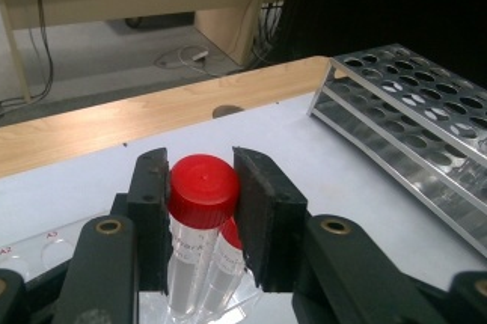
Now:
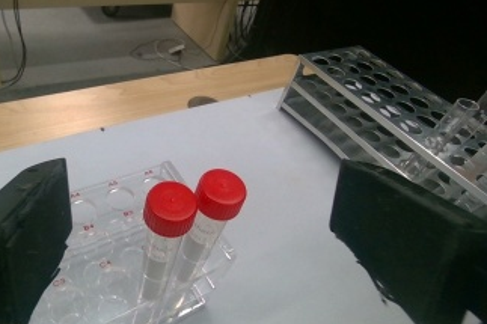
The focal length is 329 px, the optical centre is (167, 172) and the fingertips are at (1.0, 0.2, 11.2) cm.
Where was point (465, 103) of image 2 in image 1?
out of view
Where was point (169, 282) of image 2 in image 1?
[197, 308]
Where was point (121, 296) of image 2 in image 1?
out of view
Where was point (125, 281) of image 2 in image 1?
[150, 313]
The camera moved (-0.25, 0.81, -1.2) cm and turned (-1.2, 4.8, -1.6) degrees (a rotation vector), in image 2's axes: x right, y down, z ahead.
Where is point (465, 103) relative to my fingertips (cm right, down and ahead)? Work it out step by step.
In image 1: out of view, so can't triangulate
Depth ≈ 25.3 cm
Right of the camera ≈ 23.2 cm
Down from the camera ≈ -5.4 cm
Offset = (right, down, depth) - fingertips = (23.2, -5.4, 25.3) - (1.0, 0.2, 11.2) = (22.2, -5.6, 14.1) cm
Between the fingers? no
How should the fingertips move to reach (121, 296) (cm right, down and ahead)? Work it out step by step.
In image 1: out of view, so can't triangulate
Depth ≈ 15.8 cm
Right of the camera = (x - centre x) * depth / focal length = (121 - 167) * 15.8 / 329 = -2.2 cm
Down from the camera = (y - centre y) * depth / focal length = (296 - 172) * 15.8 / 329 = 6.0 cm
Offset = (right, down, depth) - fingertips = (-2.2, 6.0, 15.8) - (1.0, 0.2, 11.2) = (-3.2, 5.8, 4.6) cm
Between the fingers? no
